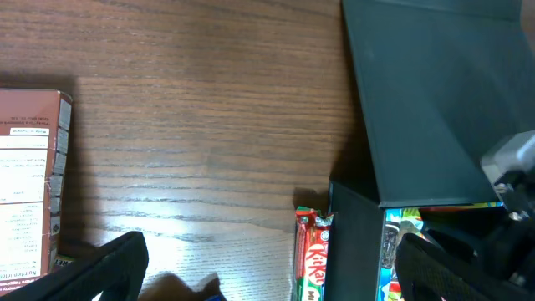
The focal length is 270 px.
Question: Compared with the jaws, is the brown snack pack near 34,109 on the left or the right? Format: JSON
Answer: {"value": "left"}

